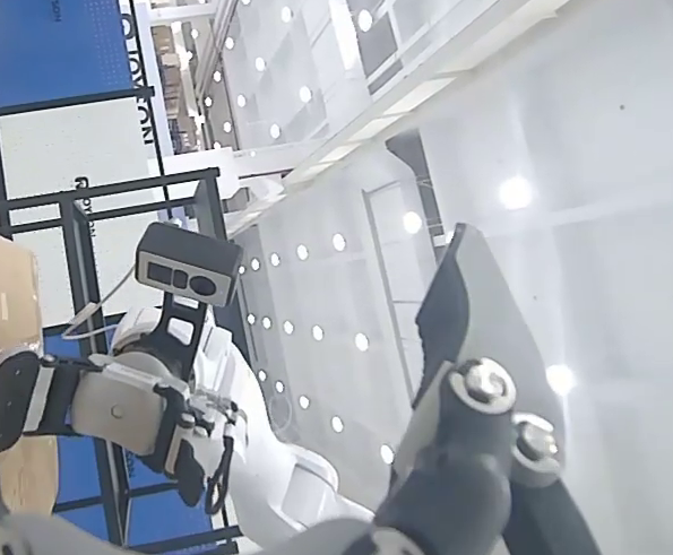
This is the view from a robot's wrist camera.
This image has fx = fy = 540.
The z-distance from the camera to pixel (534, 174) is 548.1 cm.
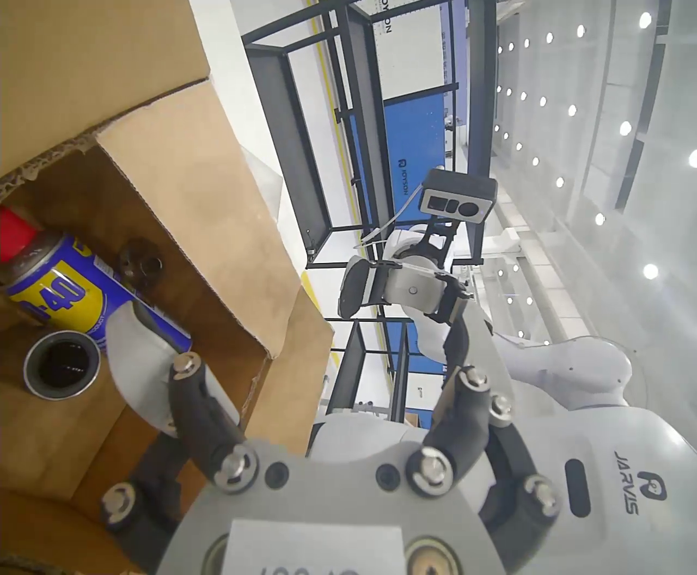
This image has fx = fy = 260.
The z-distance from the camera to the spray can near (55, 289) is 17.5 cm.
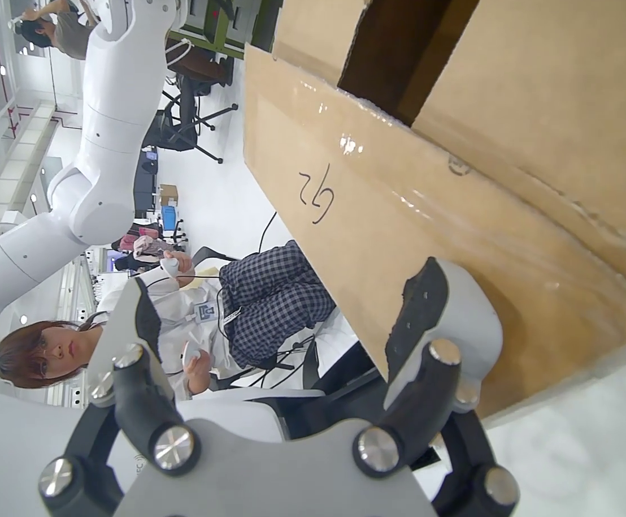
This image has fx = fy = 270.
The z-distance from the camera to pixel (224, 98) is 245.5 cm.
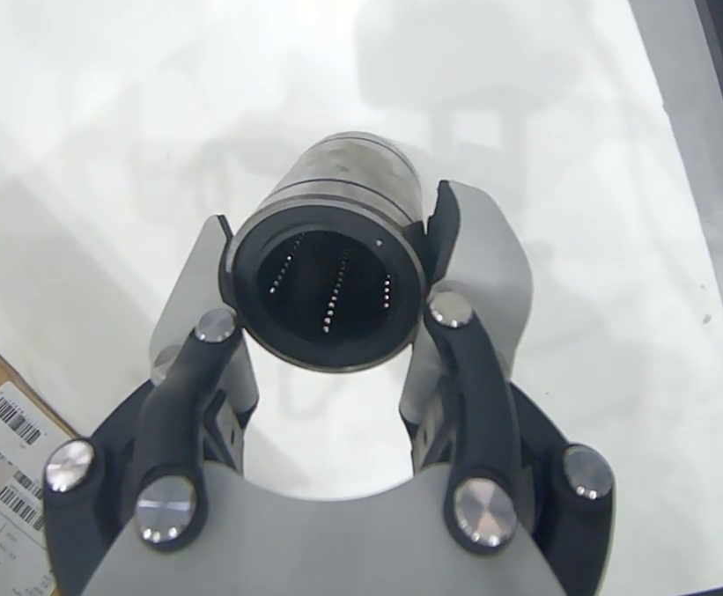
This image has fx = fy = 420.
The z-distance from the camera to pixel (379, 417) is 23.1 cm.
